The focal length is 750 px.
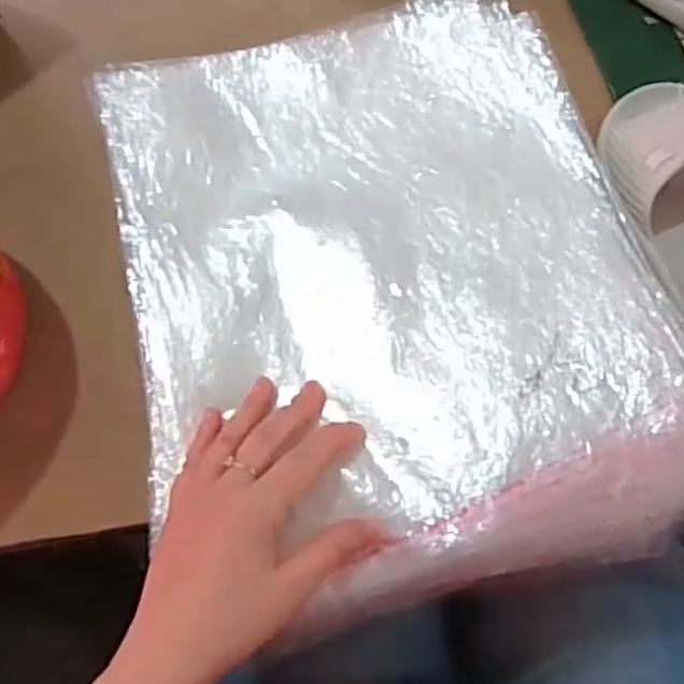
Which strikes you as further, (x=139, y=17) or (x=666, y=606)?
(x=139, y=17)

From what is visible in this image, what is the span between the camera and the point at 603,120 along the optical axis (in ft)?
1.979

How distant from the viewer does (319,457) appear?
443 mm

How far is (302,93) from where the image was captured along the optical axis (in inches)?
22.31

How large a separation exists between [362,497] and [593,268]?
211mm

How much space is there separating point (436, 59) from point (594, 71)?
0.191 m

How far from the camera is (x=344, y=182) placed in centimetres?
53.8

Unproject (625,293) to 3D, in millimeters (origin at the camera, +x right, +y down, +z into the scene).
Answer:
(186, -32, 467)

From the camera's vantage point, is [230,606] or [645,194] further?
[645,194]

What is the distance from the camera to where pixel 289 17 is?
735 millimetres

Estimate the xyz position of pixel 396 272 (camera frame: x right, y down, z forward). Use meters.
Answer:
(0.038, -0.048, 0.504)

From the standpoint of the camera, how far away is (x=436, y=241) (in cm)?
51.1

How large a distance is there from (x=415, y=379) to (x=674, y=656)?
0.893ft

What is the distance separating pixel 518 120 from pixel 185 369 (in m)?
0.300

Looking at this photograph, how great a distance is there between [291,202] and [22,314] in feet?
0.640

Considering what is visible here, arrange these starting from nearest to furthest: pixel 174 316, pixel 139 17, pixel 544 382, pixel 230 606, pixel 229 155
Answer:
pixel 230 606
pixel 544 382
pixel 174 316
pixel 229 155
pixel 139 17

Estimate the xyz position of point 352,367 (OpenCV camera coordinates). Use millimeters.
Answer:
(9, 15, 484)

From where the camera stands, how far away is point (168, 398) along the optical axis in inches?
19.04

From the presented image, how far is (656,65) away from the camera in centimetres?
64.8

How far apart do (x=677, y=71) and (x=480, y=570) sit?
0.489 m

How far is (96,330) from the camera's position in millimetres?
544

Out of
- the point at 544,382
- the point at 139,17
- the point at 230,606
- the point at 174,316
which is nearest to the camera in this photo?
the point at 230,606

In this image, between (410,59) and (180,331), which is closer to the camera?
(180,331)
